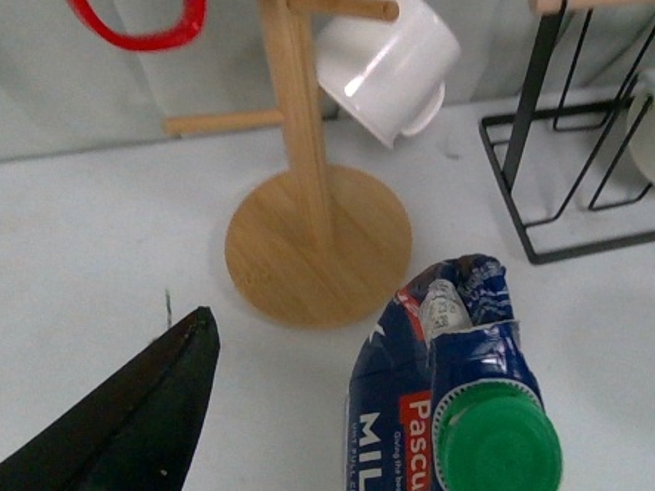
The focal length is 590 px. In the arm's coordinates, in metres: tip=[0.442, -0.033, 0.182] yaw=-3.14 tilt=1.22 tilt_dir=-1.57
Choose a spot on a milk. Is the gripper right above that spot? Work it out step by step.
Milk: at (438, 420)
Where the gripper would land: (406, 490)
Gap right in the image ≈ 0.005 m
Gap up in the image ≈ 0.002 m
Image right, in the arm's axes = (cos(yaw), sin(yaw)) = (cos(-3.14), sin(-3.14)) = (-1.000, -0.002)
Image up, in the arm's axes = (-sin(yaw), cos(yaw)) = (0.002, -1.000)
Move = gap right * image right + gap up * image up = 0.005 * (-1.000, -0.002) + 0.002 * (0.002, -1.000) = (-0.005, -0.002) m
Target = tip + move = (0.442, -0.033) + (-0.005, -0.002) = (0.437, -0.035) m
Length of the move = sqrt((-0.005)^2 + (-0.002)^2) = 0.005 m
Lined up (within 0.02 m)? 0.005 < 0.02, so yes
